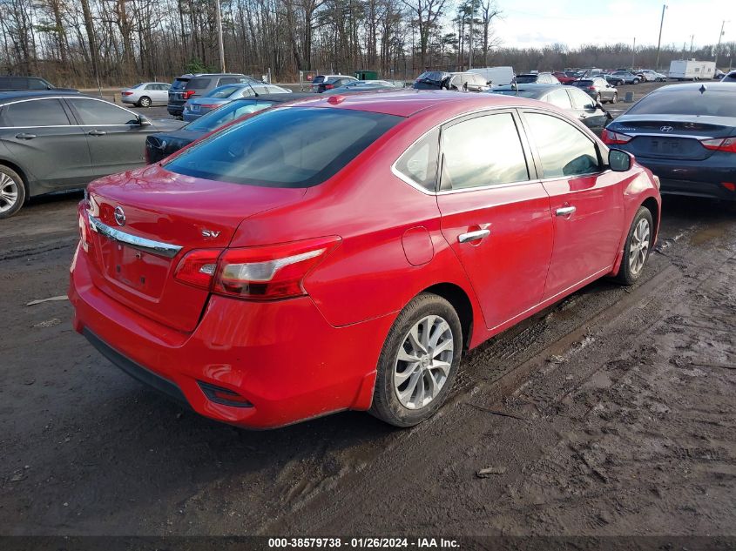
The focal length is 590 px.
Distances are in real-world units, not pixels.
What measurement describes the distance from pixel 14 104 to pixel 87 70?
167 feet

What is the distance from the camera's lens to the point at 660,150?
7.52 m

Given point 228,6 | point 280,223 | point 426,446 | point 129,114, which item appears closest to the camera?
point 280,223

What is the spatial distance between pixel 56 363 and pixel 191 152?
5.39 ft

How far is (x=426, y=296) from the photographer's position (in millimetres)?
2939

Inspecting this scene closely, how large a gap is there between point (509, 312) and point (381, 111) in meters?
1.43

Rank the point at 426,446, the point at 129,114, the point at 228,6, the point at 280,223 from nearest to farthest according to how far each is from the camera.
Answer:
the point at 280,223 → the point at 426,446 → the point at 129,114 → the point at 228,6

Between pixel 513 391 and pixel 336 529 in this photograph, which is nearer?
pixel 336 529

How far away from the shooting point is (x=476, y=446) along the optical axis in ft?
9.82

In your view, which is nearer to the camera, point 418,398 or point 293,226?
point 293,226

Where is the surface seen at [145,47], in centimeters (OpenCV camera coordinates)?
(-2194, -2245, 5788)

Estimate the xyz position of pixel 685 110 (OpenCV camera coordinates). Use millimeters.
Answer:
(4303, -2228, 7961)

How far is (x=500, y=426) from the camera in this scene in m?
3.17

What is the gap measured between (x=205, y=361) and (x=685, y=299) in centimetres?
428

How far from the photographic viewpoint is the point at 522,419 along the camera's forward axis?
3238 mm

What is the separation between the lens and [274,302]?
7.73 ft

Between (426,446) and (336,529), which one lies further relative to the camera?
(426,446)

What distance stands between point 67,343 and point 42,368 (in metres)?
0.38

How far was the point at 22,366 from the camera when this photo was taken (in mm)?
3760

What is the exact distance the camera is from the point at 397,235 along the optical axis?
2.74 metres

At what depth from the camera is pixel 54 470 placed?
278 cm

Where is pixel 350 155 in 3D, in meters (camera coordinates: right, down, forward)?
(-0.09, -0.59, 2.91)

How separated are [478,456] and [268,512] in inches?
41.7
